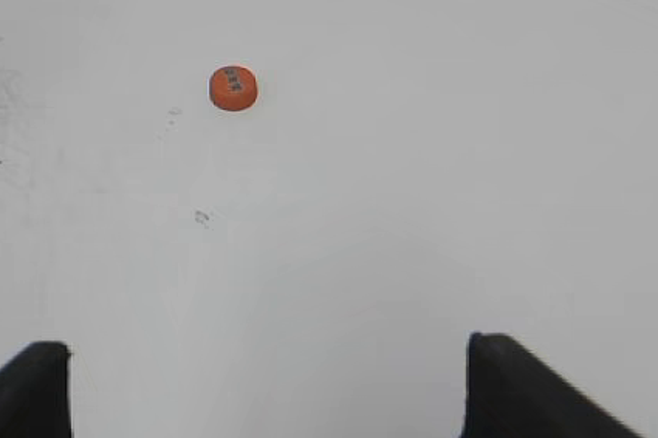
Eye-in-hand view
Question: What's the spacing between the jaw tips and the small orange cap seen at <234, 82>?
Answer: Estimated at 14.2 inches.

